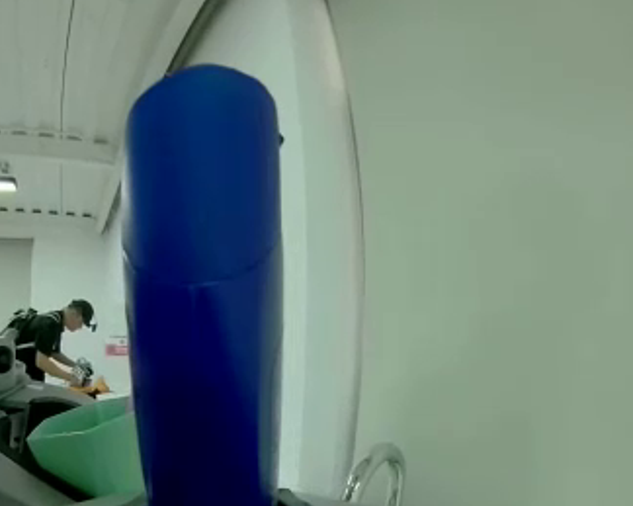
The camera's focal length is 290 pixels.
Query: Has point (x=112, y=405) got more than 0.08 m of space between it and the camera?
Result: yes
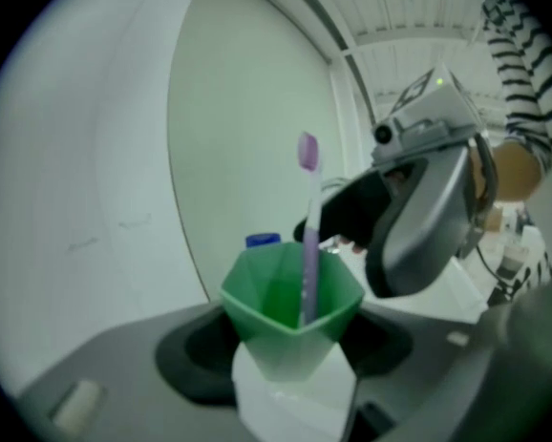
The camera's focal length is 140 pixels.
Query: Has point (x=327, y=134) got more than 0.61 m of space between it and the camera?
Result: yes
